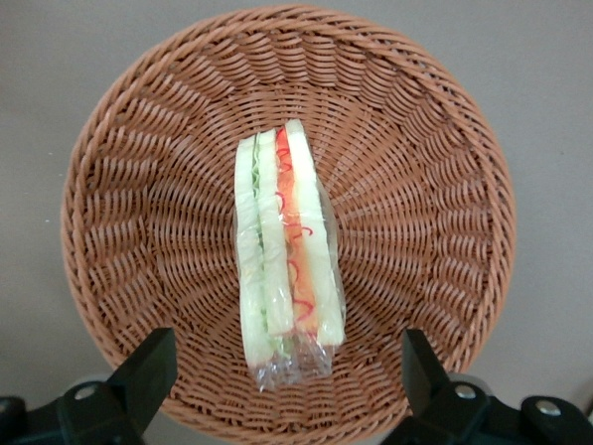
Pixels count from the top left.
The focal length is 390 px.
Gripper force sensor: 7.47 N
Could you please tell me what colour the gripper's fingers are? Black
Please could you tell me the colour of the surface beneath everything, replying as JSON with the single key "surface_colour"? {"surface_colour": "grey"}
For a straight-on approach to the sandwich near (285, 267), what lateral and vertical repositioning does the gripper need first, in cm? left by 0.5 cm / up by 1.9 cm
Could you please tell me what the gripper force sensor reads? 7.47 N
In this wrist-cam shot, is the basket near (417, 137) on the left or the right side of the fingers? right
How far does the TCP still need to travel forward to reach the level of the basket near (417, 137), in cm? approx. 12.6 cm
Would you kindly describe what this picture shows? A wrapped sandwich with a green and a reddish-orange filling lies in a round woven basket, with two black gripper fingers at the bottom of the view.
